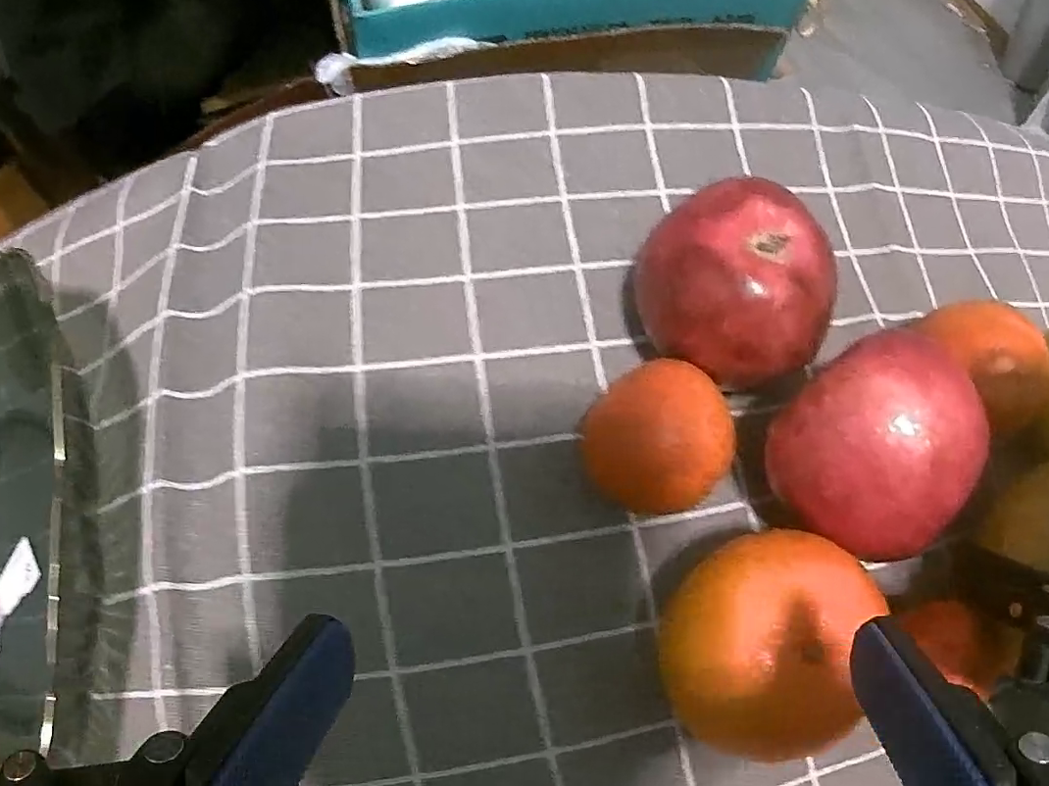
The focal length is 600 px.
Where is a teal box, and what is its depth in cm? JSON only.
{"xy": [578, 6], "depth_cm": 32.5}
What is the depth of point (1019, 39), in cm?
88.3
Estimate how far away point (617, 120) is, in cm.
22.8
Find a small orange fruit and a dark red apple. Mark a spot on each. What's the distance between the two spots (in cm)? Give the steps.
Small orange fruit: at (660, 435), depth ≈ 16.3 cm
Dark red apple: at (736, 276), depth ≈ 16.2 cm
Offset in the image plane ≈ 5.0 cm
Depth offset = 16.3 − 16.2 = 0.1 cm
Straight-line distance = √(offset in the image plane² + depth offset²) = √(5.0² + 0.1²) = 5.0 cm
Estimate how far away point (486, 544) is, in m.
0.180
